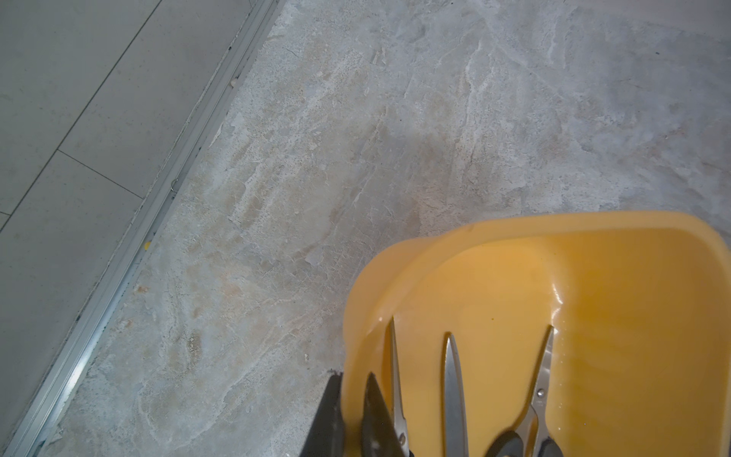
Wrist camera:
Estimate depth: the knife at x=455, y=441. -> 15.3 centimeters
